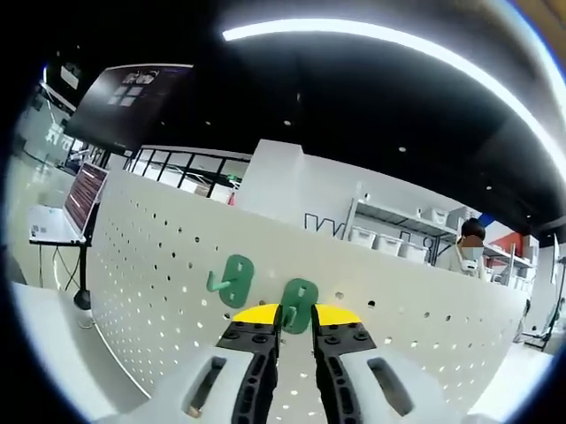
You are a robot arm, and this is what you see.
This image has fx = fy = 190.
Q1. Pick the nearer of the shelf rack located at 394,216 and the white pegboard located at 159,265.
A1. the white pegboard

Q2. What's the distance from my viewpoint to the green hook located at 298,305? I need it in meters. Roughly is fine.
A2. 0.12 meters

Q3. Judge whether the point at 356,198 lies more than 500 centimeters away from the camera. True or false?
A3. false

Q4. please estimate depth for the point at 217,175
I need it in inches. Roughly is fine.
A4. 149 inches

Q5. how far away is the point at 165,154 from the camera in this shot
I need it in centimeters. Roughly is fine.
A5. 427 centimeters

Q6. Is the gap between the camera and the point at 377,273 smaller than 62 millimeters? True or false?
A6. false

